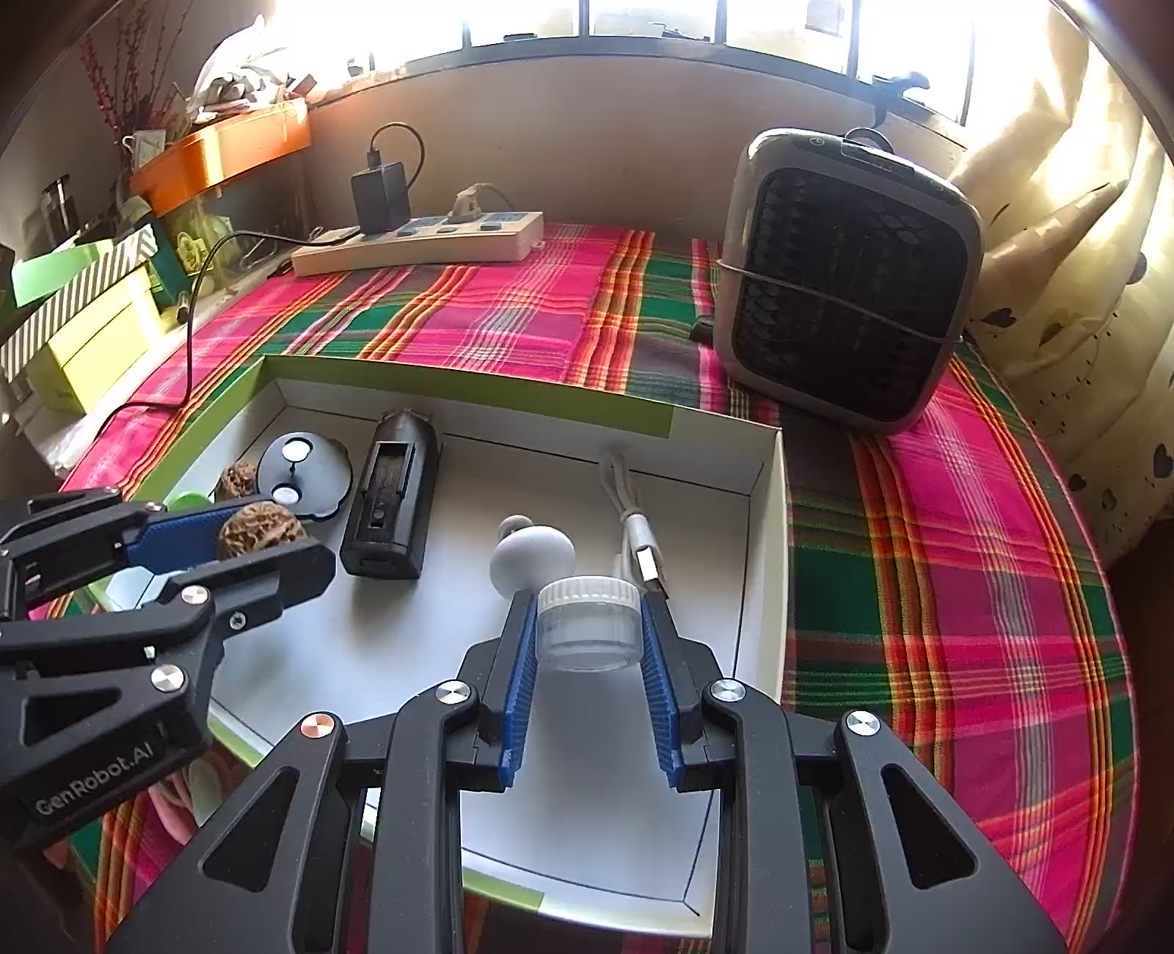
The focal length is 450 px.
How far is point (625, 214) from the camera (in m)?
0.419
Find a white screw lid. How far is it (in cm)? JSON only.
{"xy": [590, 592], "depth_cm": 10.5}
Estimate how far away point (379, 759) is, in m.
0.063
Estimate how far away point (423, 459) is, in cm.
15.3
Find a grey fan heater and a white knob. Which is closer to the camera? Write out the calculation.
Grey fan heater: pixel (852, 287), depth ≈ 14.7 cm
White knob: pixel (533, 555), depth ≈ 12.4 cm
Compare the depths: 12.4 < 14.7
Closer to the camera: white knob
